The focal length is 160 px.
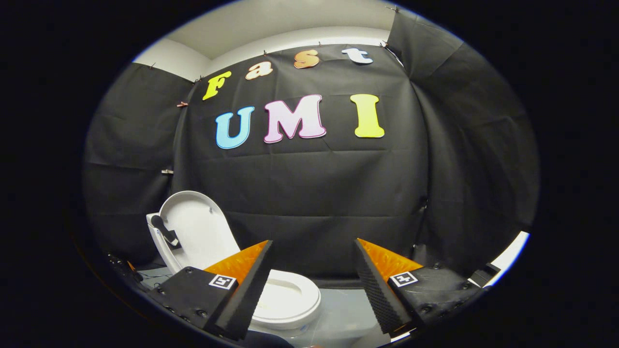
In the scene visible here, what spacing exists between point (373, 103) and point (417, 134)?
1.083ft

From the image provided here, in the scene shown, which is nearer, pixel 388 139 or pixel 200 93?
pixel 388 139

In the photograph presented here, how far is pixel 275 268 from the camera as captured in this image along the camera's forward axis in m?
0.828

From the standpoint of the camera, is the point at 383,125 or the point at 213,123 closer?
the point at 383,125

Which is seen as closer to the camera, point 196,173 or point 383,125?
point 383,125

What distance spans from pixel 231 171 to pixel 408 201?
1.055 meters

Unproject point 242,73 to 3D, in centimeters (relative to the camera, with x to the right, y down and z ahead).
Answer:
(-65.6, -111.8, 101.0)

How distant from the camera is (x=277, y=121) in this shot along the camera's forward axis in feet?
2.917

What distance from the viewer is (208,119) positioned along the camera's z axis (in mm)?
1013

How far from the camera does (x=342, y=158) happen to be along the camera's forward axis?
0.804 m

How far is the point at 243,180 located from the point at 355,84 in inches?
39.02

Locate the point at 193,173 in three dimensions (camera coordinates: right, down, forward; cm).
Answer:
(-96.7, -6.5, 99.6)

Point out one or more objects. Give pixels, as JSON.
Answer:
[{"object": "toilet lid", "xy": [198, 231]}]

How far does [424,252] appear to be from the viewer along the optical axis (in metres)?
0.645

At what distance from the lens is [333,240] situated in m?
0.781

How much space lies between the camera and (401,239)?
2.347 feet

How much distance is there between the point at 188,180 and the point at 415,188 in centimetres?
160.4

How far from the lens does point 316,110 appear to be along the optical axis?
0.850m
